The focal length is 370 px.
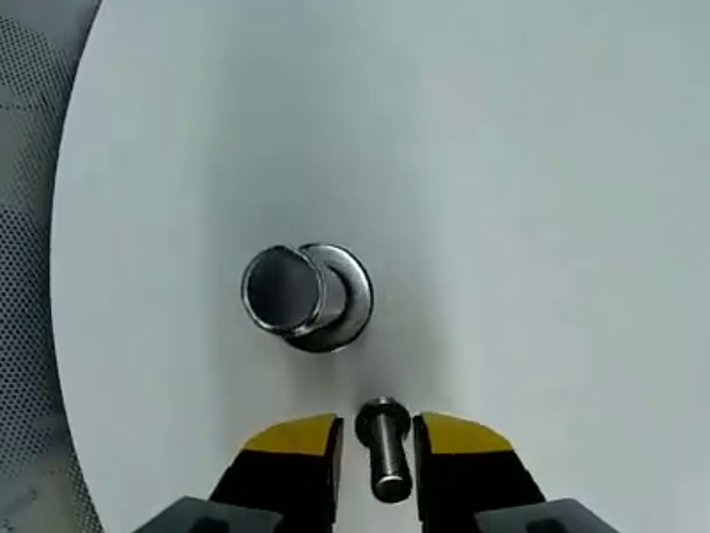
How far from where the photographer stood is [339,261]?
13.0 cm

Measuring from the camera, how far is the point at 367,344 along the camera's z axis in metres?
0.141

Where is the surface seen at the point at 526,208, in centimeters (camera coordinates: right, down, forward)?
(7.2, -2.4, 14.4)

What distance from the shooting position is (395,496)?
0.080 metres

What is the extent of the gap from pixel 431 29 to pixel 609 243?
0.134 m

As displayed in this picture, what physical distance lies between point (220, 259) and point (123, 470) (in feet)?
0.391

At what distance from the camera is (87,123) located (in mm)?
159

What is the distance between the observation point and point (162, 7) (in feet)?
0.546

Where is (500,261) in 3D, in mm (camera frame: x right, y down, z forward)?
(58, -2, 142)

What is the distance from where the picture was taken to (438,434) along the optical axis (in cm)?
9.2

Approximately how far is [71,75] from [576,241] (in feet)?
1.036

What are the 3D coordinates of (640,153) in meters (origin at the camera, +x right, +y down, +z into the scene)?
(0.147, -0.057, 0.145)

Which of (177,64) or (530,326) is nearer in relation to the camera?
(530,326)

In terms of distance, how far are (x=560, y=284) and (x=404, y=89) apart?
10.8 centimetres

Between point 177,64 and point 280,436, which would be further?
point 177,64

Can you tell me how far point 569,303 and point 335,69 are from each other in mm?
146

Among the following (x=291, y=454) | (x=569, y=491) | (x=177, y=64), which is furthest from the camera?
(x=177, y=64)

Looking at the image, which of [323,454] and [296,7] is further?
[296,7]

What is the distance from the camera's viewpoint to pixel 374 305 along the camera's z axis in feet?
0.466

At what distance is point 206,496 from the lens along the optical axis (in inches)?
5.31

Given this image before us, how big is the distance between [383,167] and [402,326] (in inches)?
2.53

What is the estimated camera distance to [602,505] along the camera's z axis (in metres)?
0.126

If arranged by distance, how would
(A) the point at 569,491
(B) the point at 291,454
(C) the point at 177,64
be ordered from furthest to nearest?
(C) the point at 177,64, (A) the point at 569,491, (B) the point at 291,454
